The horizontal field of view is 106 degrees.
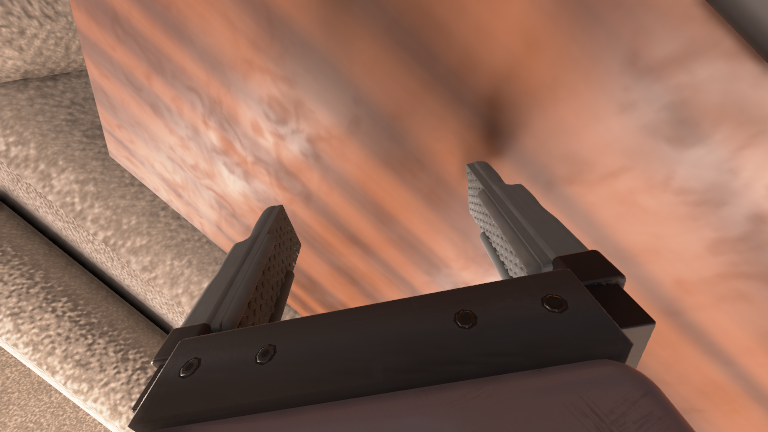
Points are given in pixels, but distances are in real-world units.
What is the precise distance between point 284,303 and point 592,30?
165 millimetres

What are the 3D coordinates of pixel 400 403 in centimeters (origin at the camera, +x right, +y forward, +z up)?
(0.3, 4.8, -3.1)

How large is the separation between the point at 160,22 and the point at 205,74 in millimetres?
43

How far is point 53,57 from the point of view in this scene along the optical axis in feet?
1.77

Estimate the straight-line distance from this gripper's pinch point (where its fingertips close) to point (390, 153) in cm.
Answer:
4.6

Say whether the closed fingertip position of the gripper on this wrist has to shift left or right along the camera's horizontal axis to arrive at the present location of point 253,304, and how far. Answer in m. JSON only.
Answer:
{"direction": "left", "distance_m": 0.044}

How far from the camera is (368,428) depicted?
4.6 cm

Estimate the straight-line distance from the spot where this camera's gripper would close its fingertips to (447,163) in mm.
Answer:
51

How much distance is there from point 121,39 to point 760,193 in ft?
1.34

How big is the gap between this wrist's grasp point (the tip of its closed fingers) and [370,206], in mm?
64

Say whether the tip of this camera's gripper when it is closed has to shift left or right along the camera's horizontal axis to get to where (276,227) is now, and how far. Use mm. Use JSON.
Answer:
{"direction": "left", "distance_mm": 48}

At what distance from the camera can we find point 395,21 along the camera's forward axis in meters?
0.14

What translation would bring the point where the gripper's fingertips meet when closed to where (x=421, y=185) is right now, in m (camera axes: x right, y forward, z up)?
(0.028, 0.033, 0.015)

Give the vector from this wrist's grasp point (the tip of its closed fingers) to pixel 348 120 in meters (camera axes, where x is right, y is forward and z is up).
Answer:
(-0.019, 0.030, 0.056)

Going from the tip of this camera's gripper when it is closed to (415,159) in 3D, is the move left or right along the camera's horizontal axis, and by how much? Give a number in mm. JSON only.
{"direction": "right", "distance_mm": 23}

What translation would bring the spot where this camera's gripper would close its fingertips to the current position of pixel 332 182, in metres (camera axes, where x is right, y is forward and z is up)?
(-0.036, 0.067, 0.021)

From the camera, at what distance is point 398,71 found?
15.2 centimetres

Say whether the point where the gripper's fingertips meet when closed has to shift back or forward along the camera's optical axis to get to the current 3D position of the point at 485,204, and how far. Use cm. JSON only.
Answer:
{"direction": "back", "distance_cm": 4.1}

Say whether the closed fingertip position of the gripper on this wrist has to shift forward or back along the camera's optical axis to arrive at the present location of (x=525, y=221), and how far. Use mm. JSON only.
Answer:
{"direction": "back", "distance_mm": 59}

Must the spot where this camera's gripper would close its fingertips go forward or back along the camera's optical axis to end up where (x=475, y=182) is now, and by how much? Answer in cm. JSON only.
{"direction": "back", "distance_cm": 2.5}
